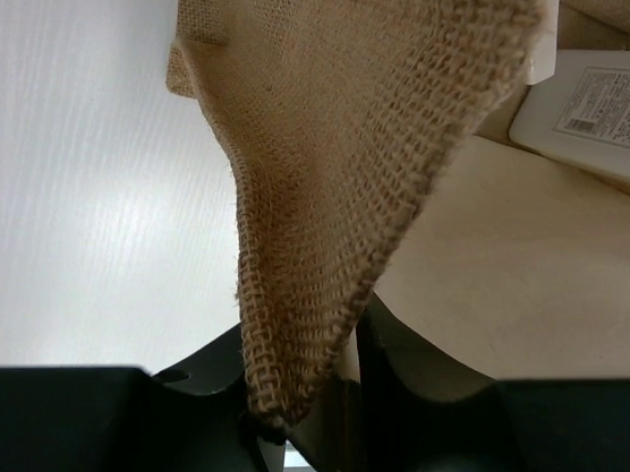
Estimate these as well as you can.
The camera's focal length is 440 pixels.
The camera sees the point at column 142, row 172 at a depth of 27.9 cm.
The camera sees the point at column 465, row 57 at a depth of 6.7 cm.
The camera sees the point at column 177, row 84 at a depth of 25.3 cm.
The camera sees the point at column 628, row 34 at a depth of 33.7 cm.
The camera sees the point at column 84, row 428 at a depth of 3.2 cm.
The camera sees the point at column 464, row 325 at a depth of 19.0 cm.
